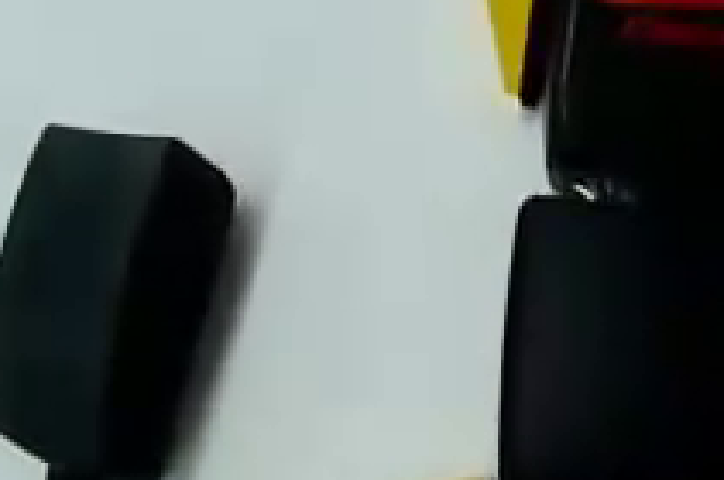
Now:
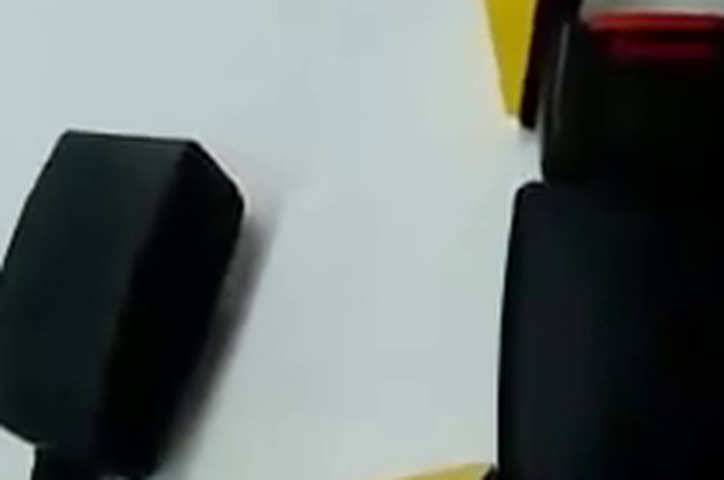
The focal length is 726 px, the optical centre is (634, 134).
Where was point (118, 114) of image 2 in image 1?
[109, 81]
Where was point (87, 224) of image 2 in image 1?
[74, 231]
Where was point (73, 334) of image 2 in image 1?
[69, 350]
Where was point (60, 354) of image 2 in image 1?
[58, 371]
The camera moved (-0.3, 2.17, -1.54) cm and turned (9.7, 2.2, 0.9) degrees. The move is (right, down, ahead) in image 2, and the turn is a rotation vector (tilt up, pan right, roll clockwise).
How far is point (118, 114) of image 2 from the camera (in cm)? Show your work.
Match in image 1: (109, 81)
Lens distortion: too large to triangulate
Estimated depth ≈ 18.2 cm
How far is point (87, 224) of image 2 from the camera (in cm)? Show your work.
Match in image 1: (74, 231)
Lens distortion: too large to triangulate
Estimated depth ≈ 12.2 cm
